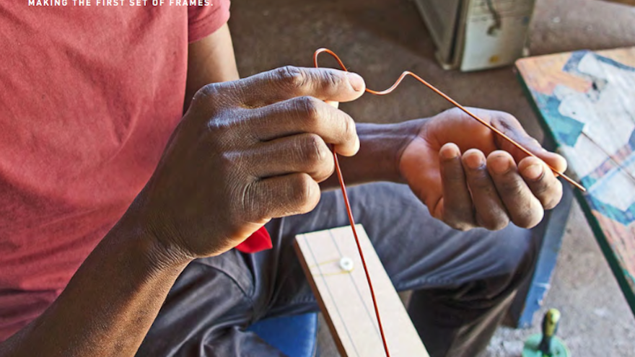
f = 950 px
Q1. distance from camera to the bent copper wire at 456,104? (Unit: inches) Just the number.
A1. 26.0

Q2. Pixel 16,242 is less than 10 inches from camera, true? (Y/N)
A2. N

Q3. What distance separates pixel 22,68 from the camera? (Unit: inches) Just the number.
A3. 23.9

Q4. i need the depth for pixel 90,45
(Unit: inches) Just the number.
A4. 24.9

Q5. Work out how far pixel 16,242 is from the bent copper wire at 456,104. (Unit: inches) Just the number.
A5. 12.4

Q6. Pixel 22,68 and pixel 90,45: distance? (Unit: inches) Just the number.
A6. 1.9

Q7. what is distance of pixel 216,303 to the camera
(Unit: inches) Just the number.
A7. 27.5

